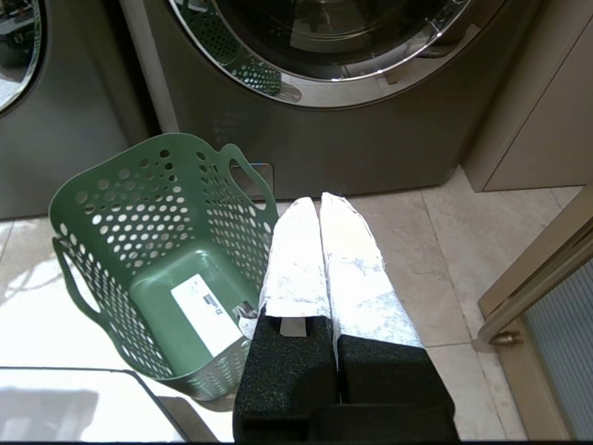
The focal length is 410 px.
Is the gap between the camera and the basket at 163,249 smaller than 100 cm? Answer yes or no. Yes.
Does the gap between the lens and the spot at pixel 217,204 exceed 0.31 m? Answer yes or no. Yes.
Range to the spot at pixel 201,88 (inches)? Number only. 27.2
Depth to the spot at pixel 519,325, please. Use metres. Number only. 0.699
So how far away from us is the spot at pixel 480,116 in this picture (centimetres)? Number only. 82.3
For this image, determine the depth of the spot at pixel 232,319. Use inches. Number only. 31.4
